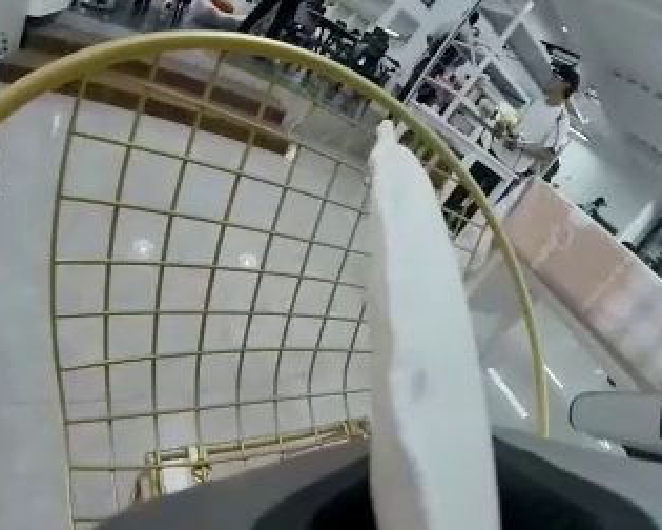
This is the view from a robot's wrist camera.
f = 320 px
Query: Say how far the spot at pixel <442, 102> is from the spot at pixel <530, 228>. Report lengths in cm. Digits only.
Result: 244.9
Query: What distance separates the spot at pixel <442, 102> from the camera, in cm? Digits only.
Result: 259.9
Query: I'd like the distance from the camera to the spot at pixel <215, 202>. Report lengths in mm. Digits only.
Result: 1406
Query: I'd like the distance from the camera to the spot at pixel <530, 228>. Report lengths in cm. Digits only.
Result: 65.3
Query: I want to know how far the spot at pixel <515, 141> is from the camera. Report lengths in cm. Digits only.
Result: 201.5
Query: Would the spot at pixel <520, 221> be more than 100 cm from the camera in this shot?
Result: nope
